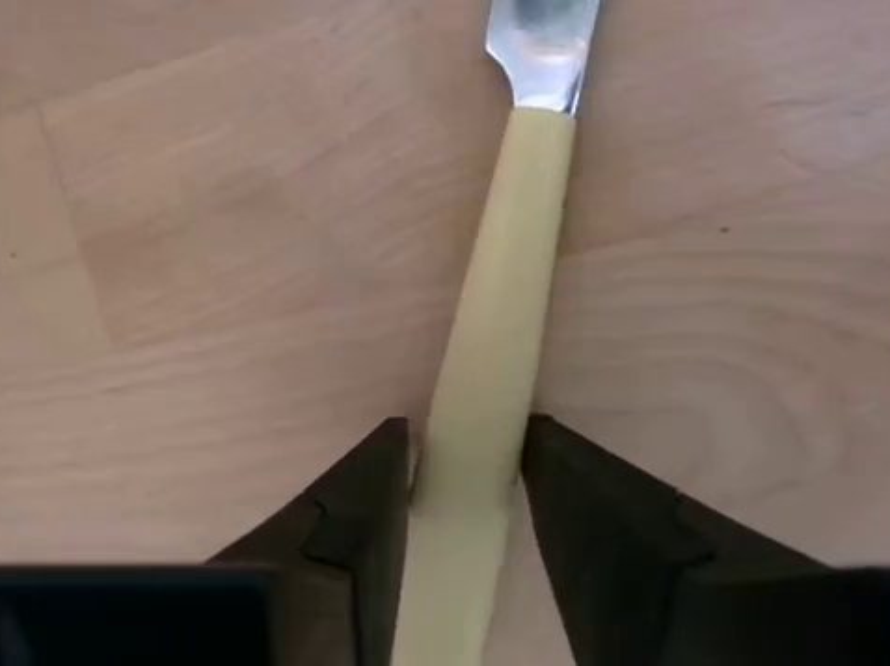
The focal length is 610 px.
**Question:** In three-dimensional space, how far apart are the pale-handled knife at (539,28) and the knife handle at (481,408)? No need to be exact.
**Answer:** My estimate is 5 cm.

